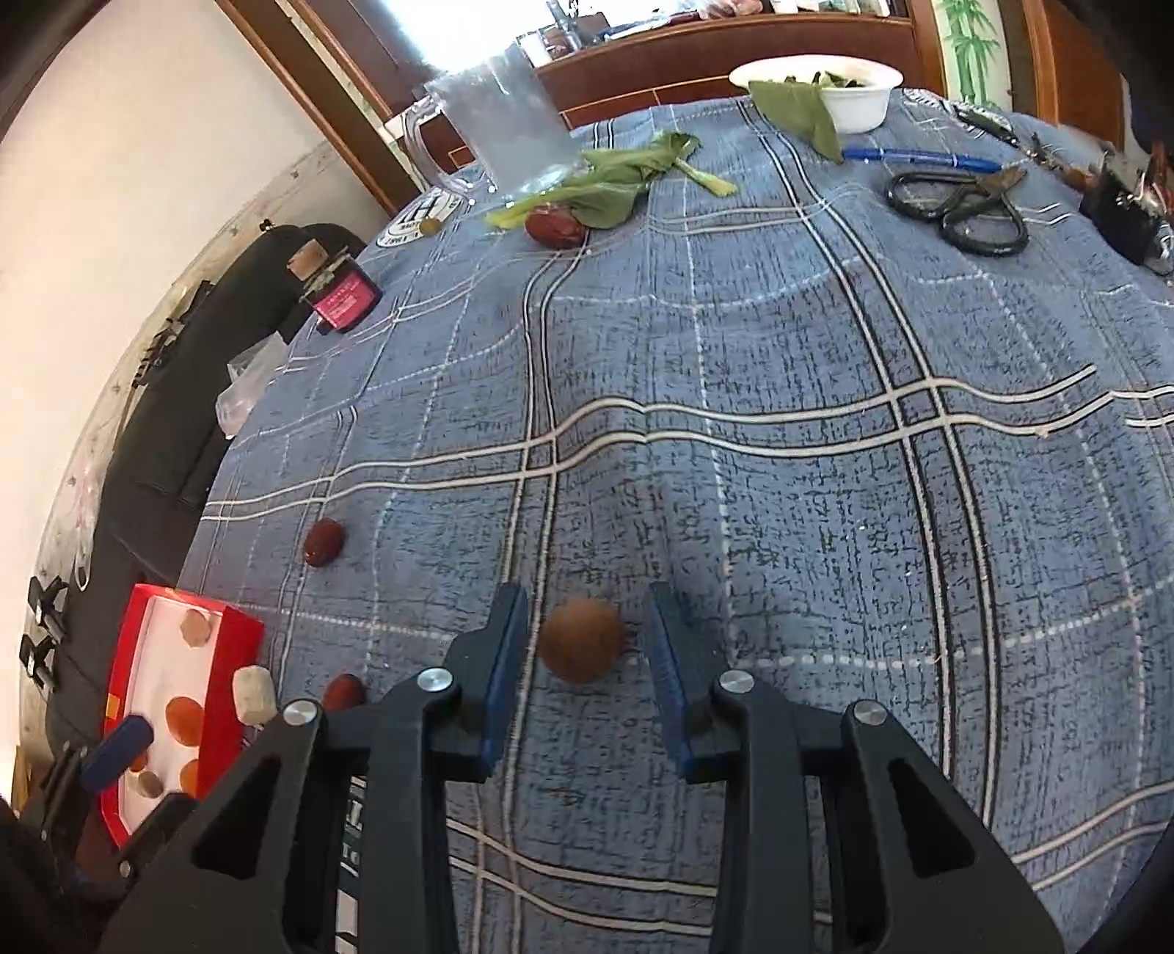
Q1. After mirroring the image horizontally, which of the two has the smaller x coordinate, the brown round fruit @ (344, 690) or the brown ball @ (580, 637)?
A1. the brown ball

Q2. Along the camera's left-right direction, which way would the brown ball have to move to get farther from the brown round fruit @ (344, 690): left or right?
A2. right

